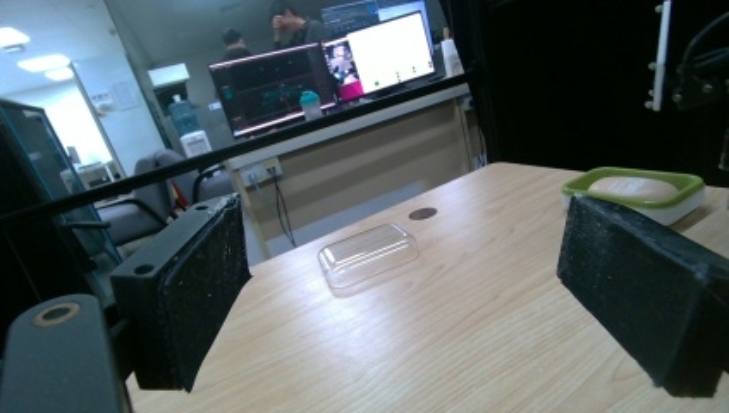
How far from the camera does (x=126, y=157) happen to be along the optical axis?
310.1 centimetres

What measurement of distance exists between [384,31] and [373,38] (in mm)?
57

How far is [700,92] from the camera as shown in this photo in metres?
0.28

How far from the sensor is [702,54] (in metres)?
0.29

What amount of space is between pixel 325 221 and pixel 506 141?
812mm

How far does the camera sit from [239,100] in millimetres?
1437

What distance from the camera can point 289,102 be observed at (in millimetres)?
1485

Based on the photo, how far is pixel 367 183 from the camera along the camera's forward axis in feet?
5.47

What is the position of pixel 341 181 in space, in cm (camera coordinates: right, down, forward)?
(-10.2, -11.0, 162.5)

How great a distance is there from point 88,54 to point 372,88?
2678 mm

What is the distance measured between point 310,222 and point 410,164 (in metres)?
0.52

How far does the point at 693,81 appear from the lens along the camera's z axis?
28.2cm

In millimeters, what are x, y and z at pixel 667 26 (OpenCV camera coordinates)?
(250, -148, 305)

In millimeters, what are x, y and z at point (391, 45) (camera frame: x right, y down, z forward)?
(122, -744, 1719)

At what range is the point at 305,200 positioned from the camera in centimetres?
159.0

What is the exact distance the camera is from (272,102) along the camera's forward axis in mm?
1473
